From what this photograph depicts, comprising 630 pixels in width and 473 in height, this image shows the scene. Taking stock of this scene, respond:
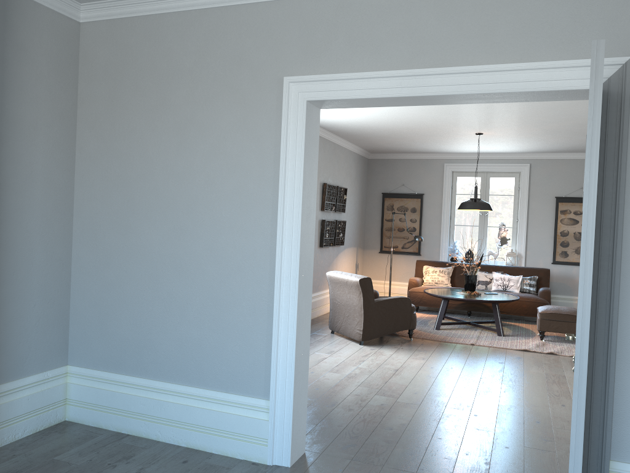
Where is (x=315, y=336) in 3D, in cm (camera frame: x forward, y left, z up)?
(667, 0, -127)

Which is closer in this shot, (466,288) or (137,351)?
(137,351)

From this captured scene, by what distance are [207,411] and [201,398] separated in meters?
0.09

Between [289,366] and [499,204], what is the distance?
24.4ft

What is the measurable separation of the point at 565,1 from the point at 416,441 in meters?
2.68

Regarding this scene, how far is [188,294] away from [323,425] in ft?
4.36

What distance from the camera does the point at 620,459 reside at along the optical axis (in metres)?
2.51

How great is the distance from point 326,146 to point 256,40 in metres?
5.05

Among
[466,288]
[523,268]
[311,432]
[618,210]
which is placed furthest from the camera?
[523,268]

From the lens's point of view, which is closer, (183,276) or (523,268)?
(183,276)

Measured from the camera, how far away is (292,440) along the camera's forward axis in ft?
10.2

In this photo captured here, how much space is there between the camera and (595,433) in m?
2.53

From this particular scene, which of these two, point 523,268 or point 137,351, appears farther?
point 523,268

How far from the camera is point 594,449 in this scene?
8.30ft

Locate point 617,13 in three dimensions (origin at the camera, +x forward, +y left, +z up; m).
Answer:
(2.51, -1.39, 1.01)

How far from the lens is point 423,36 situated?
2830mm

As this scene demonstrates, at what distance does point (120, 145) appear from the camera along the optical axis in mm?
3526

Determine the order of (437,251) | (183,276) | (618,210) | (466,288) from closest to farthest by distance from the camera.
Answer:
(618,210) → (183,276) → (466,288) → (437,251)

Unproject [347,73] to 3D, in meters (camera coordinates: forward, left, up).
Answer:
(2.93, -0.17, 0.86)

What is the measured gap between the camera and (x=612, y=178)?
250cm

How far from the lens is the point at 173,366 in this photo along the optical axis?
339 centimetres

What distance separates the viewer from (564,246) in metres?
9.13

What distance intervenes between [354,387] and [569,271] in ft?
19.7
